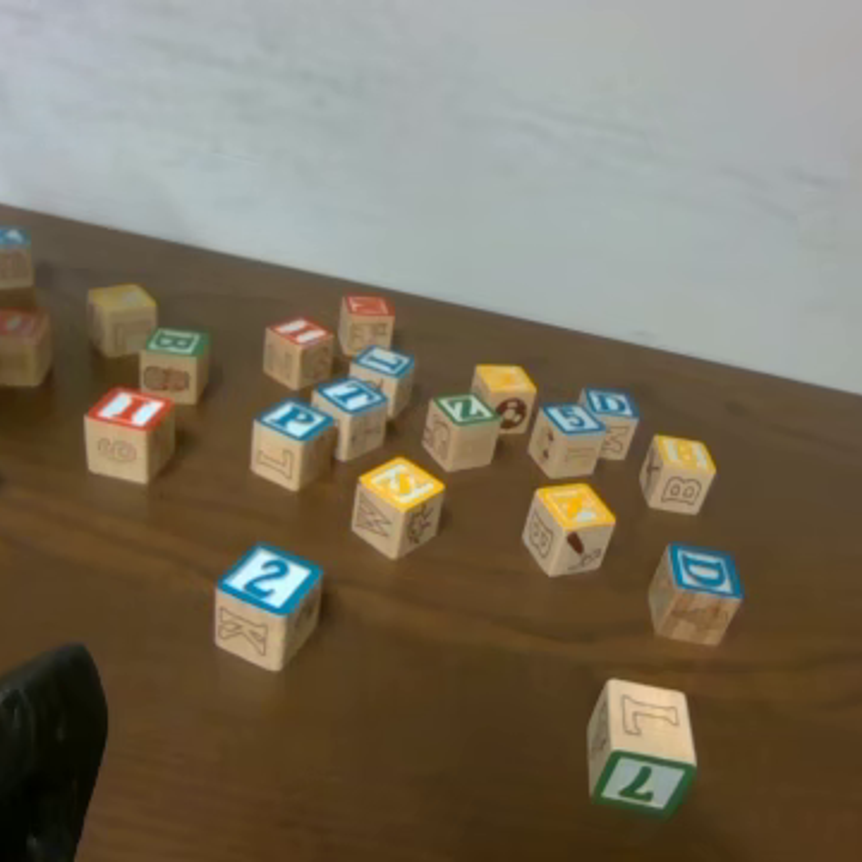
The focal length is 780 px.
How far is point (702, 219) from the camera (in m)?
0.57
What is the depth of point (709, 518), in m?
0.44
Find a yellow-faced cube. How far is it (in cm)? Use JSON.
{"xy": [398, 504], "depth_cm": 34.3}
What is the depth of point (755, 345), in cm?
61.5
